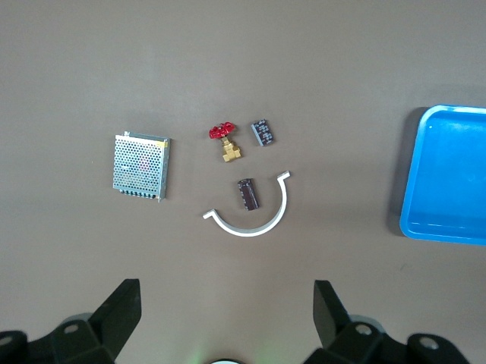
- How wide do my fingers need to spread to hold the perforated metal power-supply box?
- About 10.7 centimetres, judging by the image.
- Please determine how far apart the blue tray @ column 444, row 202 and the perforated metal power-supply box @ column 140, row 155 are.
- They're about 62.6 centimetres apart.
